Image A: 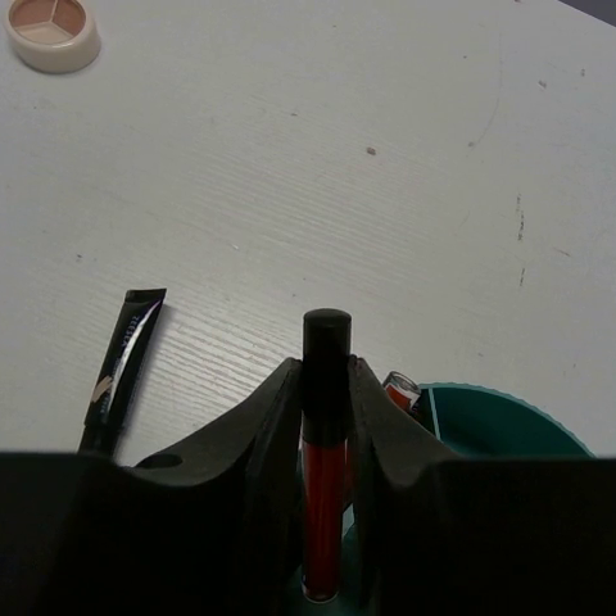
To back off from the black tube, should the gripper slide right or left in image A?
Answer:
right
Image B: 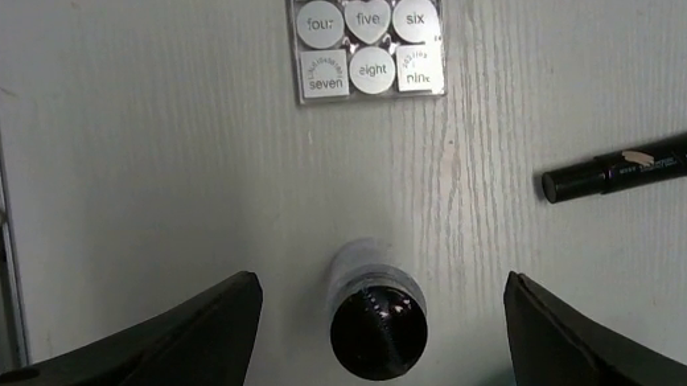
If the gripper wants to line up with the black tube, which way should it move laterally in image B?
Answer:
right
